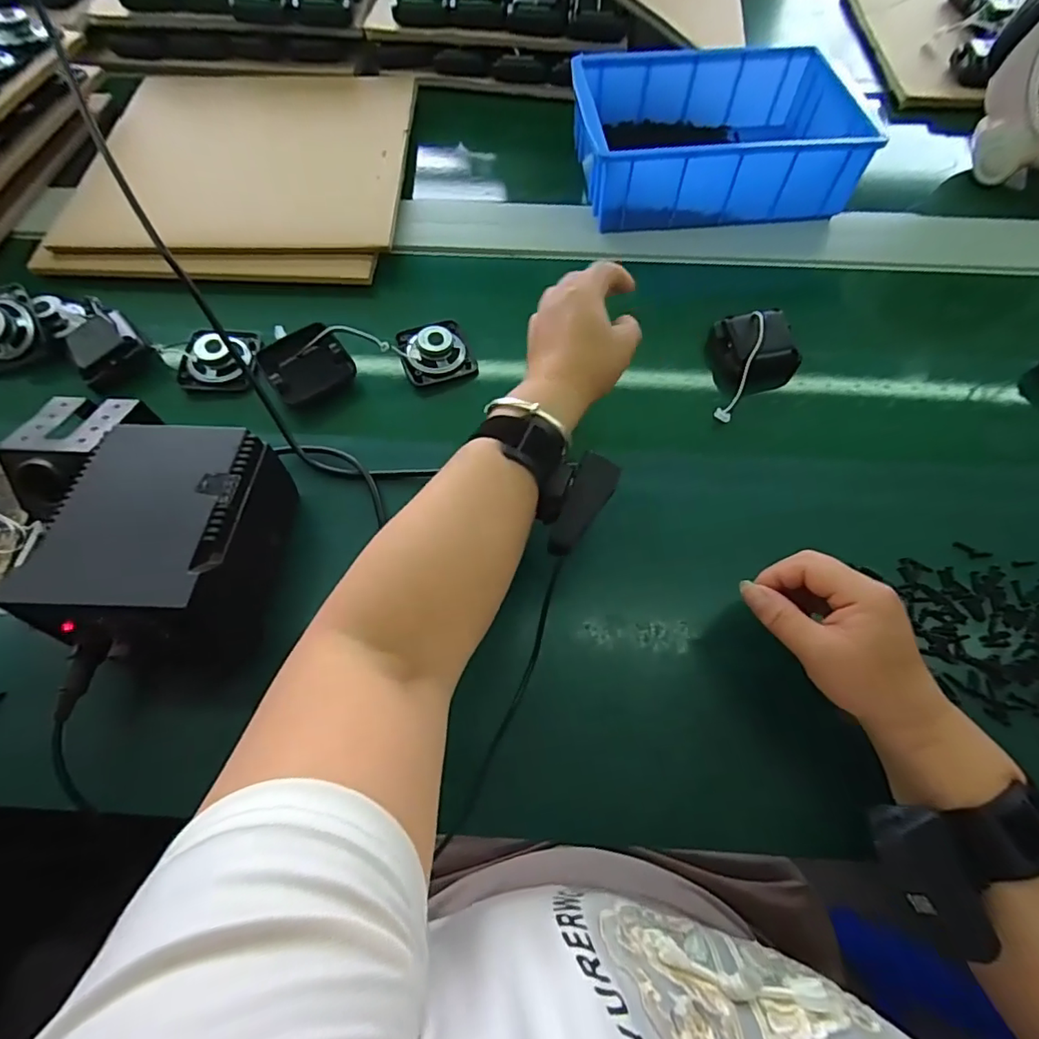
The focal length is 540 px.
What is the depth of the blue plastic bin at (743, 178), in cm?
60.7
